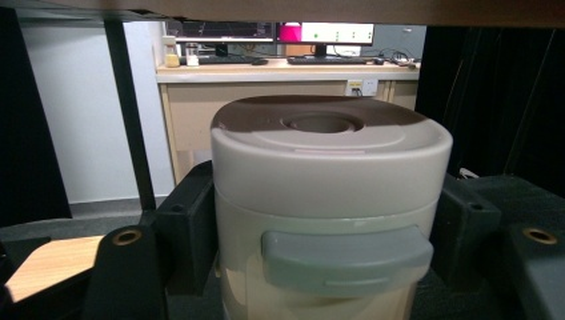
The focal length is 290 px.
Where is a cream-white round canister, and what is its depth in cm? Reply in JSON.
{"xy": [329, 200], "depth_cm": 6.2}
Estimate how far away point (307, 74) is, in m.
1.47
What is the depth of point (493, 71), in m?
1.29
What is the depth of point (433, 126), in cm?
8.0
